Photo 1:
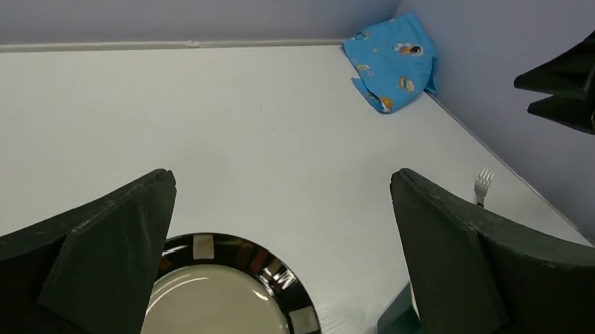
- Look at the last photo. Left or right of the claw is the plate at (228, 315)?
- Left.
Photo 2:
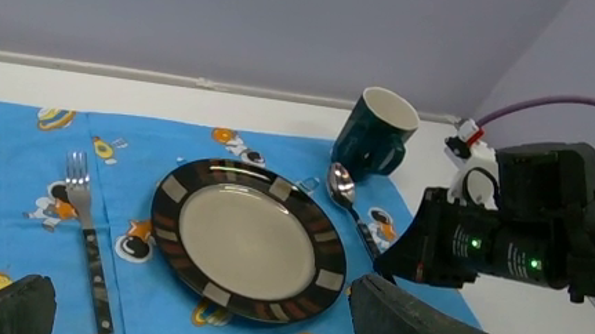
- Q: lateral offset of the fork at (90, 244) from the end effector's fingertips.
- Left: 11.9 cm.
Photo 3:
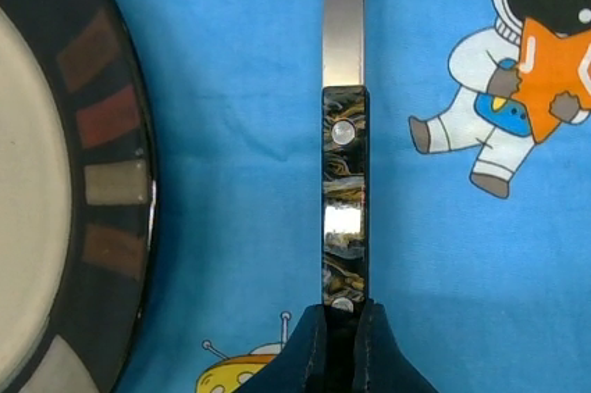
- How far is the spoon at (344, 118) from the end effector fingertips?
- 5.3 cm.
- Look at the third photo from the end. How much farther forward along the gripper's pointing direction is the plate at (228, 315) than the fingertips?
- 2.3 cm.
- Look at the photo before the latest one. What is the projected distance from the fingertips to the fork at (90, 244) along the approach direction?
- 22.4 cm.
